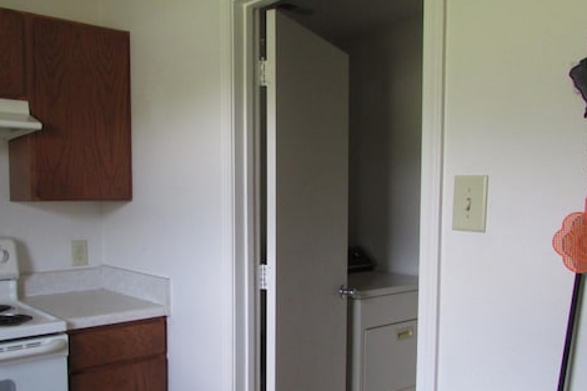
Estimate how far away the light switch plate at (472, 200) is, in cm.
120.2
